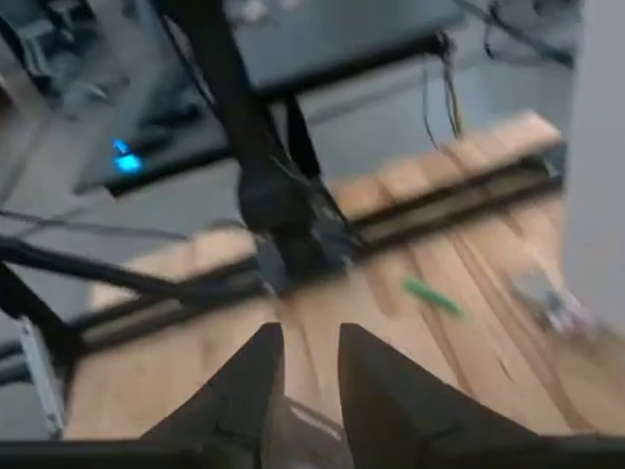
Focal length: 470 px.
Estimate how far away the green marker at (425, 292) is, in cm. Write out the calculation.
Actual size: about 7.6 cm
Edges: (405, 279), (458, 315)
Size in the image = sqrt((458 - 405)^2 + (315 - 279)^2) = 64 px
Distance from the camera = focal length * actual size / size in the image = 470 * 7.6 / 64 = 55.8 cm
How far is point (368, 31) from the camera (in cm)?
80.0
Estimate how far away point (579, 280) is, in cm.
29.2
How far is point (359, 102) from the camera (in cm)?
277.7
